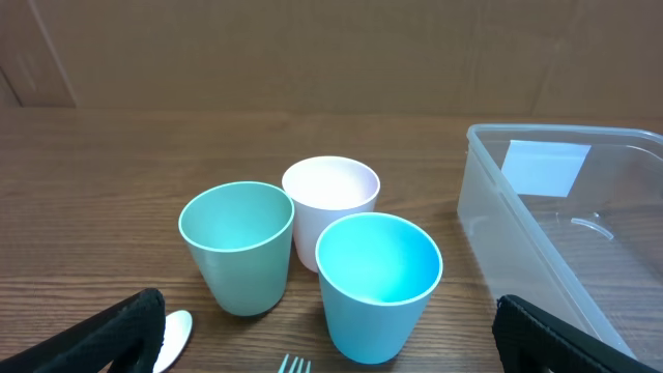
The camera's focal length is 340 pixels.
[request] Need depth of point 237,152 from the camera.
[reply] It's about 47.2 centimetres away.
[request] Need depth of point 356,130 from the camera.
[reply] It's about 54.2 centimetres away.
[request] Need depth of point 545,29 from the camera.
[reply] It's about 51.9 centimetres away.
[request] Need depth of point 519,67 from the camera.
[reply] It's about 55.2 centimetres away.
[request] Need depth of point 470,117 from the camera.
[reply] It's about 59.1 centimetres away.
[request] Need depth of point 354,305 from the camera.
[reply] It's about 18.3 centimetres away.
